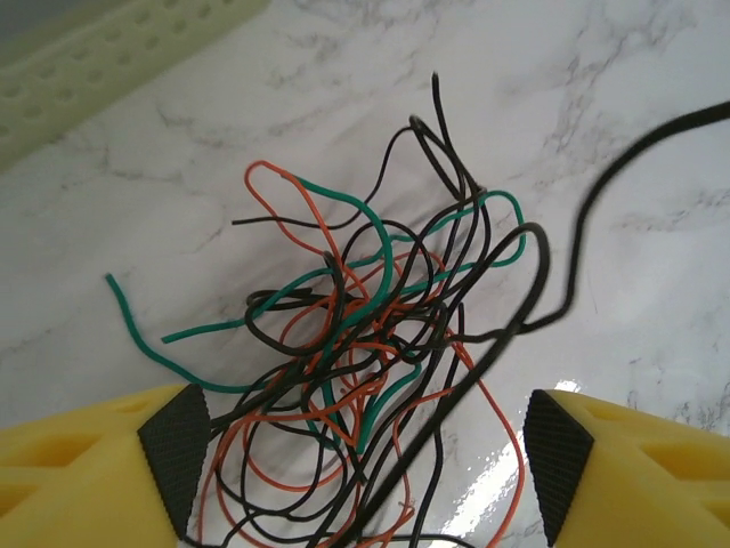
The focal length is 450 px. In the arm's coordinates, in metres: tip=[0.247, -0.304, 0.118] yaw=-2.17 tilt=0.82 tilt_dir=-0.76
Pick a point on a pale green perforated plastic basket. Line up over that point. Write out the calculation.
Pale green perforated plastic basket: pixel (103, 57)
Spot straight below the gripper: (333, 410)
Error right in the picture: about -0.103 m
Error up in the picture: about 0.139 m
Picture right, in the arm's axes = (cos(yaw), sin(yaw)) = (cos(-2.17), sin(-2.17)) = (-0.564, -0.826)
Picture up, in the arm's axes = (-sin(yaw), cos(yaw)) = (0.826, -0.564)
Move = error right * picture right + error up * picture up = -0.103 * (-0.564, -0.826) + 0.139 * (0.826, -0.564) = (0.173, 0.007) m
New position = tip + move = (0.247, -0.304) + (0.173, 0.007) = (0.420, -0.297) m
Length of the move = sqrt(0.173^2 + 0.007^2) = 0.173 m
Lined up before moving (within 0.02 m)? 0.173 >= 0.02, so no
